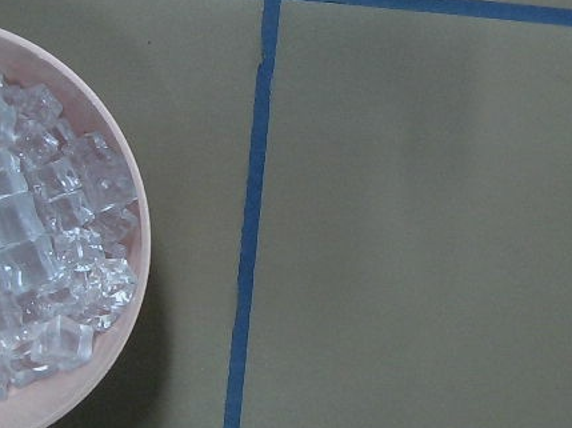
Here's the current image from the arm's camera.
Would the spot at (198,222) be farther from the viewpoint than the spot at (54,115)? Answer yes or no.

yes

am i right that the spot at (10,332) is further from camera than the spot at (539,178)
Answer yes or no.

no

Distance to the spot at (280,415) exceeds distance to the spot at (99,343) by how much? In m, please.

0.058 m

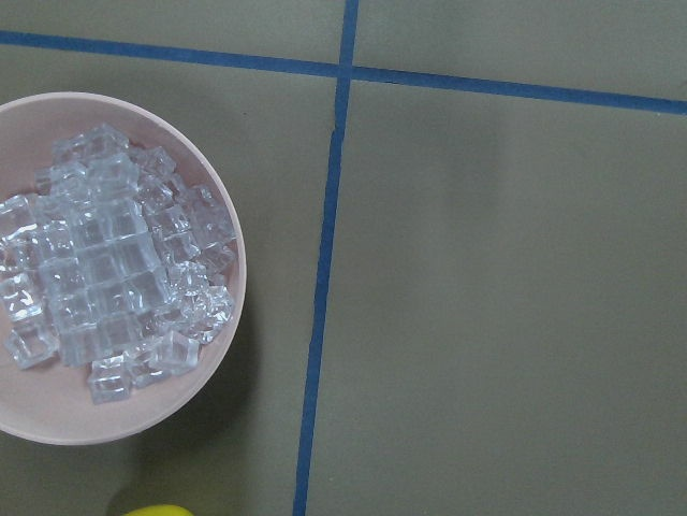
Would the spot at (161,190) be farther from the viewpoint than the spot at (346,119)? Answer yes or no.

no

am i right that the spot at (228,133) is further from camera than the spot at (133,217)
Answer yes or no.

yes

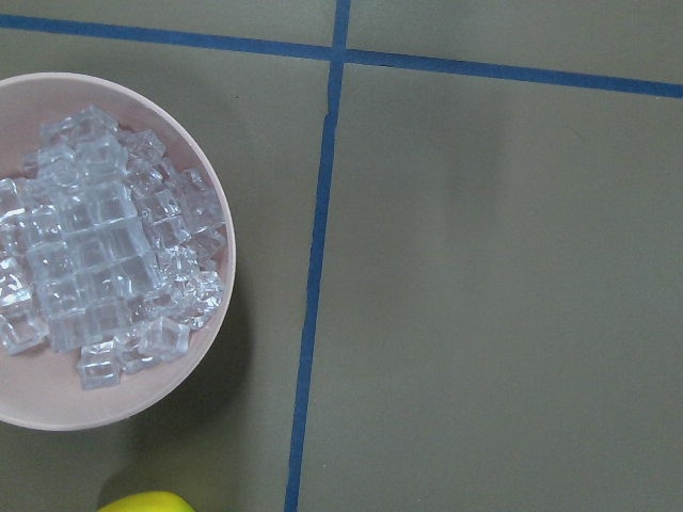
Would the spot at (1,143) be farther from the viewpoint than the spot at (13,54)? Answer yes or no.

no

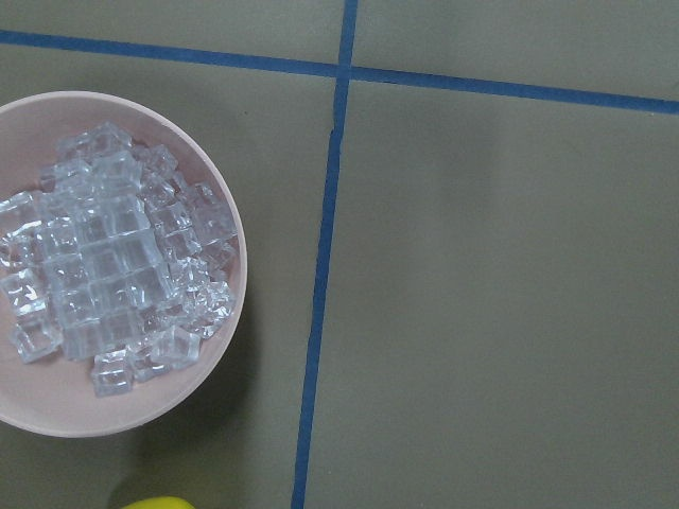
Would the spot at (533,313) be farther from the viewpoint than the spot at (155,391)? Answer yes or no.

yes

